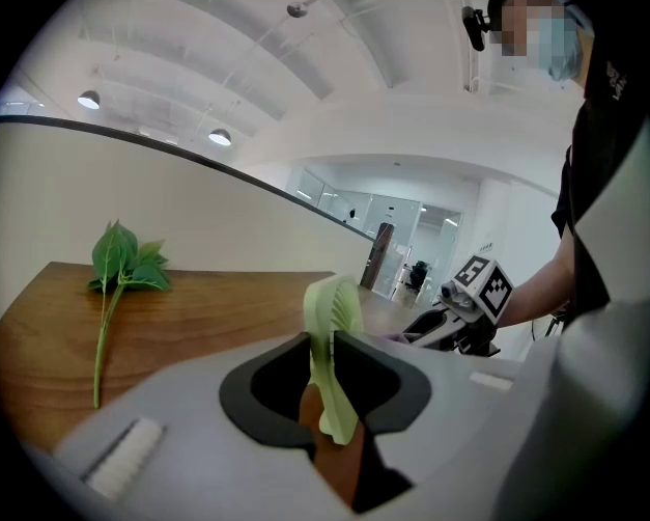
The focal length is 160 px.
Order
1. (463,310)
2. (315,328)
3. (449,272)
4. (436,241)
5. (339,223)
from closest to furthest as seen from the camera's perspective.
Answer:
1. (315,328)
2. (463,310)
3. (339,223)
4. (449,272)
5. (436,241)

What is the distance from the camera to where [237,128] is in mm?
3341

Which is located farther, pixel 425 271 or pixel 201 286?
pixel 425 271

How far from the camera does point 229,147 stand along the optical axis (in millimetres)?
3856

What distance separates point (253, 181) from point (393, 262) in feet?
12.052

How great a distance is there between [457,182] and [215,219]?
3.858 metres

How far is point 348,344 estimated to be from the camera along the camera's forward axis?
0.088 metres

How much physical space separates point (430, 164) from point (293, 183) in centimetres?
270.8

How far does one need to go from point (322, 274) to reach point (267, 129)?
4.887m

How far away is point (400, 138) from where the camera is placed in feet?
5.343

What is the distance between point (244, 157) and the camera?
4.116 metres

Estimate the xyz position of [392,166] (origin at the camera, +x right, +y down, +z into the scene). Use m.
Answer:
(1.415, -1.961, 2.829)

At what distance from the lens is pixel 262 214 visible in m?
0.430

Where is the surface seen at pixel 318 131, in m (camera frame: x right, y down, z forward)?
(-0.114, -2.454, 2.456)

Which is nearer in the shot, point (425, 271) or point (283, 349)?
point (283, 349)

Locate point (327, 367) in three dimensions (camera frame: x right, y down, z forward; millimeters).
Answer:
(2, 82, 106)

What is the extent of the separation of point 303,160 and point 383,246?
2.410 metres

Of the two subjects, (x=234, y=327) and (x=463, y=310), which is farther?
(x=234, y=327)

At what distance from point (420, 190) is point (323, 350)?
3930 mm

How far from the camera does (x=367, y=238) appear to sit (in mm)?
1108

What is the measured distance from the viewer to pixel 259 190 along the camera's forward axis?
395 millimetres

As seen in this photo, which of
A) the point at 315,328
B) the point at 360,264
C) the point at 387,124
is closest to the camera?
the point at 315,328

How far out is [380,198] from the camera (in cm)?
374.4
